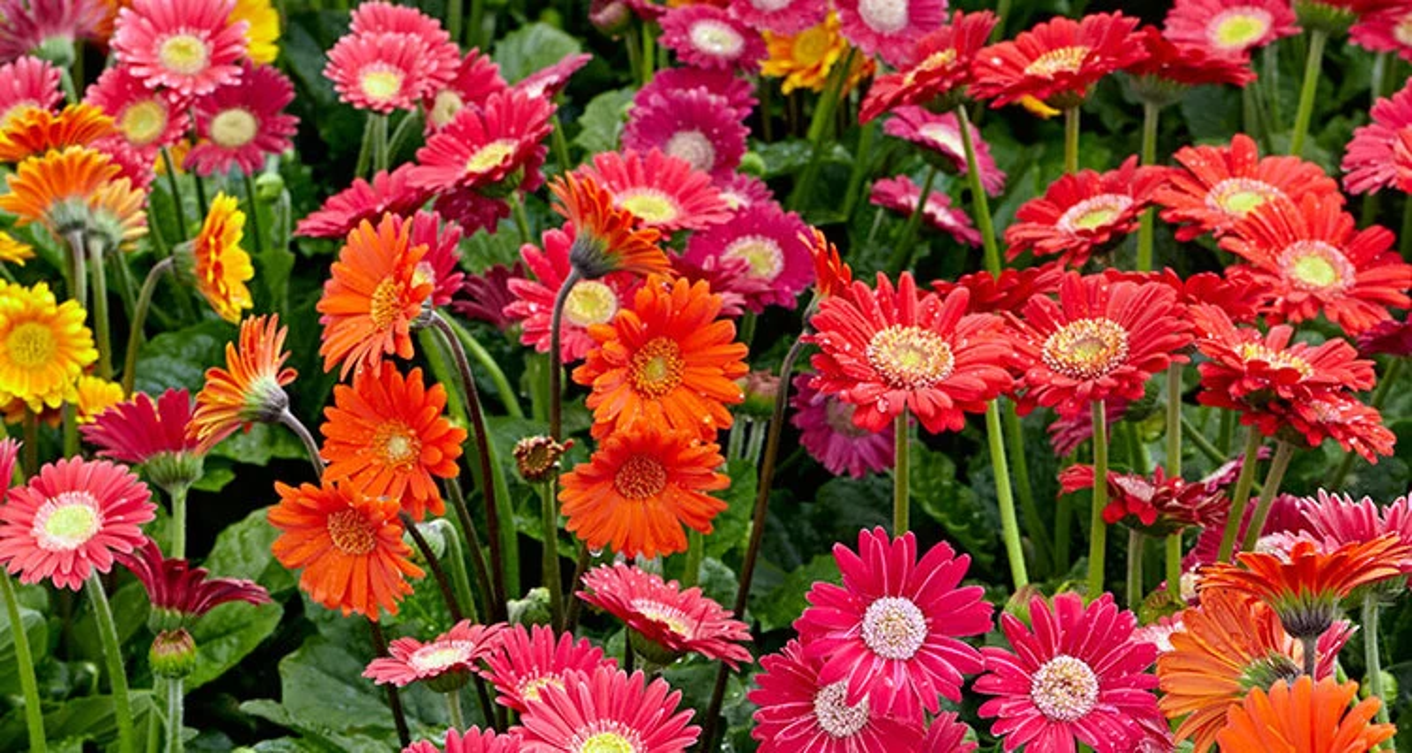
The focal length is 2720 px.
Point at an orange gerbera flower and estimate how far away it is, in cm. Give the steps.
Location: (665, 362)
Endpoints: (588, 403), (735, 326)
Size in the image = √((735 - 588)² + (403 - 326)²) = 166 px
Actual size ≈ 7.7 cm
Distance from the camera = focal length · actual size / size in the image = 2720 · 7.7 / 166 = 126.2 cm
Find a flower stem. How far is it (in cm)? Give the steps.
Location: (1098, 503)
Endpoints: (1094, 597), (1102, 401)
Size in the image = √((1102 - 1094)² + (597 - 401)²) = 196 px
Actual size ≈ 9.6 cm
Distance from the camera = focal length · actual size / size in the image = 2720 · 9.6 / 196 = 133.2 cm
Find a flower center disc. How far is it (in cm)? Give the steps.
Location: (1087, 349)
Endpoints: (1043, 356), (1126, 339)
Size in the image = √((1126 - 1043)² + (356 - 339)²) = 85 px
Actual size ≈ 3.9 cm
Distance from the camera = focal length · actual size / size in the image = 2720 · 3.9 / 85 = 124.8 cm
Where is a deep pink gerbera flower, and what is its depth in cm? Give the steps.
Location: (895, 624)
Endpoints: (814, 584), (979, 669)
Size in the image = √((979 - 814)² + (669 - 584)²) = 186 px
Actual size ≈ 7.9 cm
Distance from the camera = focal length · actual size / size in the image = 2720 · 7.9 / 186 = 115.5 cm
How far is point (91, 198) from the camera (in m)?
1.565
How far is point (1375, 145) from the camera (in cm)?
160.1
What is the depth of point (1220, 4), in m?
1.817
